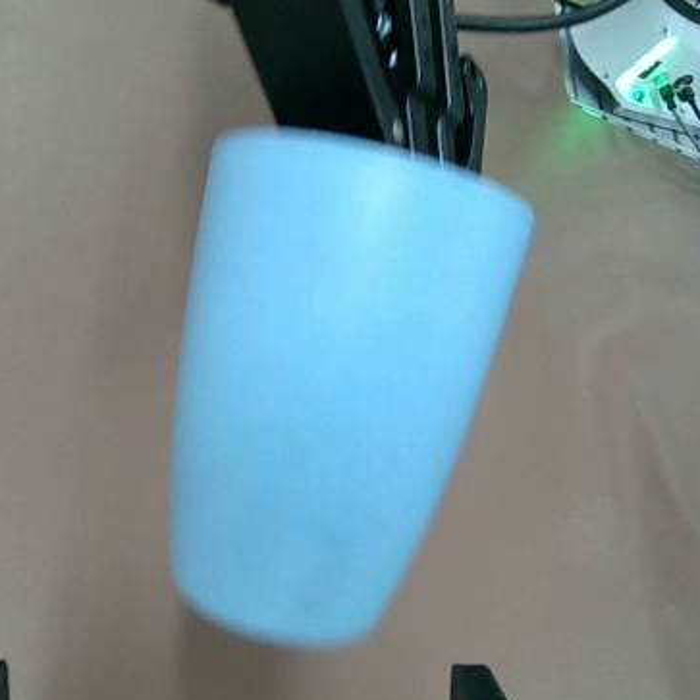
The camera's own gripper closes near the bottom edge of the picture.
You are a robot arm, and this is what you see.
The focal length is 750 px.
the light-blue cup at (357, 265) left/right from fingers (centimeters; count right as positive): +2.6
